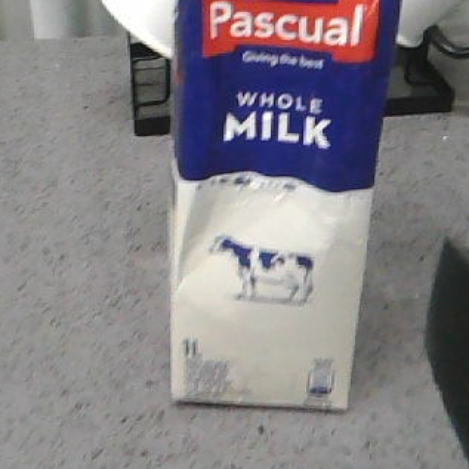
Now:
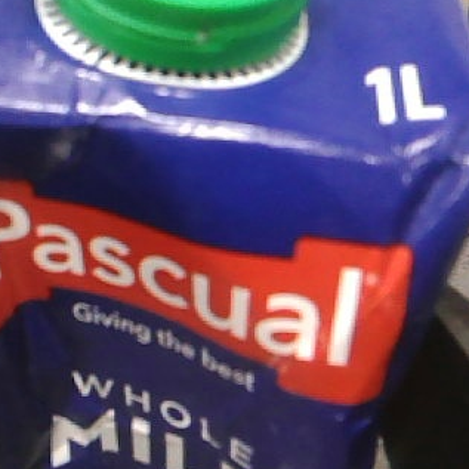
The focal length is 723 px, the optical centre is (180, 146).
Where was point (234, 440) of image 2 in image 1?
moved
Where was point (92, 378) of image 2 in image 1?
moved
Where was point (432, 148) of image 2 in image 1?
moved
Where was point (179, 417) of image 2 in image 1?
moved
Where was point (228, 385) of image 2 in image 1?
moved
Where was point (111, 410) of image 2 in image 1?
moved
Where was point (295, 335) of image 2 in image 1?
moved
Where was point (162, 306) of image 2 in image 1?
moved
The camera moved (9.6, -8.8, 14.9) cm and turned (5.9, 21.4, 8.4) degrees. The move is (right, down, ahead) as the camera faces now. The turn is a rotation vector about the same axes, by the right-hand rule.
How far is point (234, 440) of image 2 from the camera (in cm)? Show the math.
Match in image 1: it moved, so can't triangulate
Depth by eye ≈ 8.4 cm
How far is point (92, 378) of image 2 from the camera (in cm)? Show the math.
Match in image 1: it moved, so can't triangulate
Depth by eye ≈ 8.5 cm
